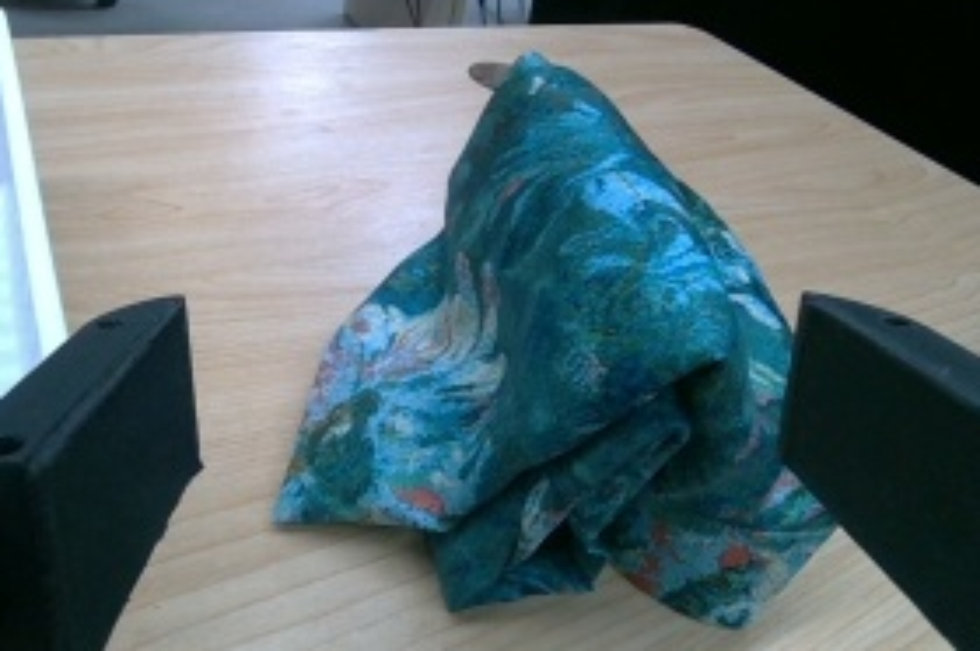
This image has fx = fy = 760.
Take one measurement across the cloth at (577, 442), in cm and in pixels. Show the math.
Real size ≈ 14.0 cm
Opposite edges: (496, 600), (704, 200)
Apparent size = √((704 - 496)² + (600 - 200)²) = 451 px
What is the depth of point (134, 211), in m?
0.313
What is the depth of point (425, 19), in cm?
165.0
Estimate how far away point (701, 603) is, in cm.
20.4
